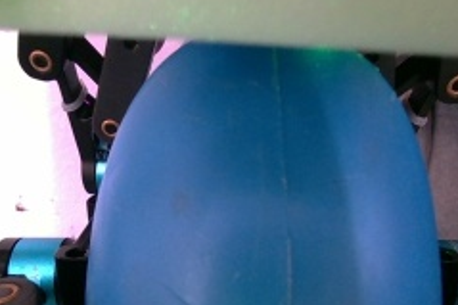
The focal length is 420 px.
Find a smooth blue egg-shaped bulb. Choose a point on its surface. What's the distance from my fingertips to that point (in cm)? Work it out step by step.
Where the fingertips would meet: at (238, 236), depth ≈ 11.4 cm
Smooth blue egg-shaped bulb: at (263, 275), depth ≈ 6.2 cm
Forward = object depth - fingertip depth = 6.2 - 11.4 = -5.2 cm
Right of the fingertips ≈ -0.1 cm
Down from the fingertips ≈ 0.2 cm
Straight-line distance = √(forward² + right² + down²) = √((-5.2)² + (-0.1)² + 0.2²) = 5.2 cm
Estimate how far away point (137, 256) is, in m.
0.07
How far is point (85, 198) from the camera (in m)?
0.30
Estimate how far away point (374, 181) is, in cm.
6.5
